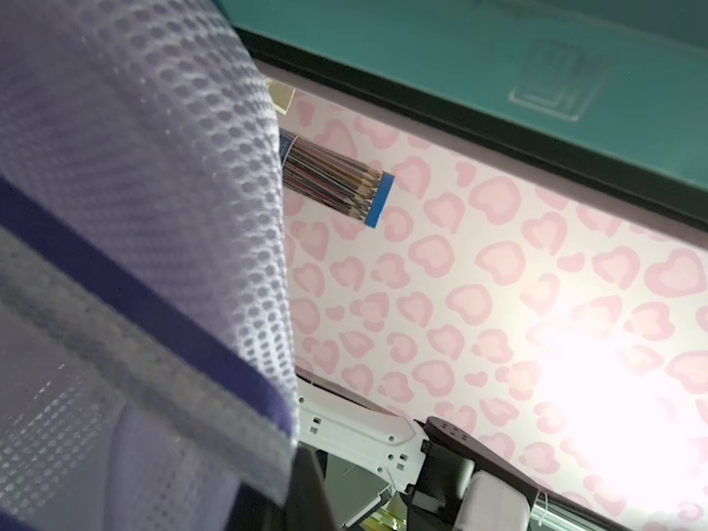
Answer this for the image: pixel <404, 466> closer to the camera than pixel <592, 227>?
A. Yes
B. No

A

